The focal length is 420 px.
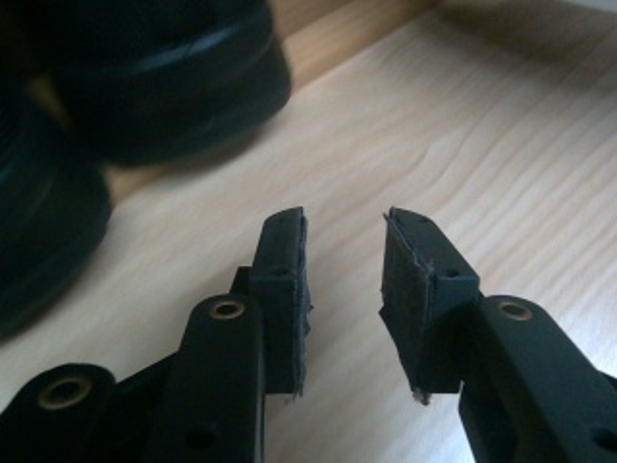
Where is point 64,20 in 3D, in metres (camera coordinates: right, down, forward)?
(-0.067, -0.058, 0.114)

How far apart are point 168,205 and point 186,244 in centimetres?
1.8

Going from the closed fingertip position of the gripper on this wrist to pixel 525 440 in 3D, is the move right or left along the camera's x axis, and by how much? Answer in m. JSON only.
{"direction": "right", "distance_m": 0.018}

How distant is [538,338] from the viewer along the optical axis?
0.063 metres

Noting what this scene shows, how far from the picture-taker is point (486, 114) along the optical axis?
0.592 feet

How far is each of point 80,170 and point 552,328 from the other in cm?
12.5

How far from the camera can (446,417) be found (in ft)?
0.402

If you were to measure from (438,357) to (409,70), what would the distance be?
15.4 centimetres

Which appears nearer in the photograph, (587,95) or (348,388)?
(348,388)

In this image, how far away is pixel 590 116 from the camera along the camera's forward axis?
181mm

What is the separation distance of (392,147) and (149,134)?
0.304 feet

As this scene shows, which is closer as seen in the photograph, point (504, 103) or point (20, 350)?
point (20, 350)

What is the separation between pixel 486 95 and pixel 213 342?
173 millimetres

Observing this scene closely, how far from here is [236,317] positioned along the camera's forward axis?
0.067m

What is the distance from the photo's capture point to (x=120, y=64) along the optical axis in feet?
0.393

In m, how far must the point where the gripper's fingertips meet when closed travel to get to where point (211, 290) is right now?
0.051

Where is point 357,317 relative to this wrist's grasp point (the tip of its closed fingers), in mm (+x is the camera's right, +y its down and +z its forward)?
(7, 20, 23)

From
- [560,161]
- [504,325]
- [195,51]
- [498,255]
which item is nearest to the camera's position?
[504,325]

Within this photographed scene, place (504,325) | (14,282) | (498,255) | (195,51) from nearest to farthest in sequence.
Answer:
(504,325) → (14,282) → (195,51) → (498,255)

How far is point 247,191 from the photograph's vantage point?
0.521 feet

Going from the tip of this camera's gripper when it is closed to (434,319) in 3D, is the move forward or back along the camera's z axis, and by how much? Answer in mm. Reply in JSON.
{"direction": "back", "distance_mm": 41}

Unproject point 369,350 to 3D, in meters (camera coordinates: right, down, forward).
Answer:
(0.019, 0.037, 0.132)

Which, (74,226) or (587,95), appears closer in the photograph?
(74,226)

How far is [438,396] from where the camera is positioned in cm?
12.5

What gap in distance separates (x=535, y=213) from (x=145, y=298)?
144mm

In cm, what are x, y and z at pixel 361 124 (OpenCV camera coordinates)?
(2.2, -4.5, 17.6)

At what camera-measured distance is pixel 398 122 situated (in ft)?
0.580
